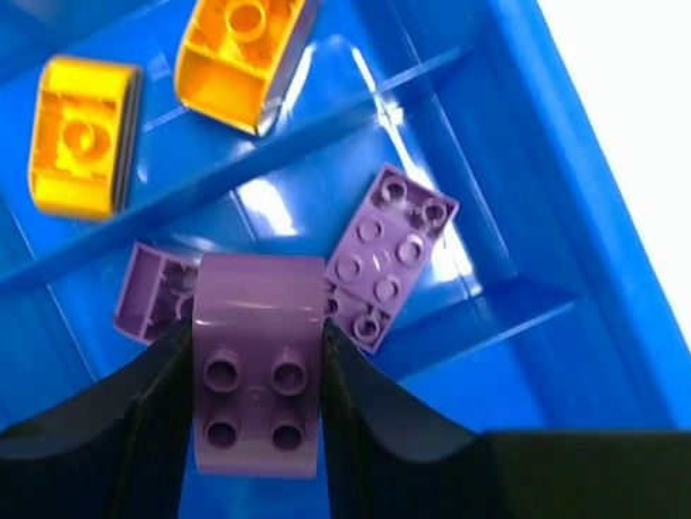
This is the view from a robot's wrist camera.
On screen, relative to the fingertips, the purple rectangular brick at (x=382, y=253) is higher.
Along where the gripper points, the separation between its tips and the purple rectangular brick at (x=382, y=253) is 49 mm.
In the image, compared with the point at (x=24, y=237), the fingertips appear lower.
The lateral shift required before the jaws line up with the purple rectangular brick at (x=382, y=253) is 42 mm to the right.
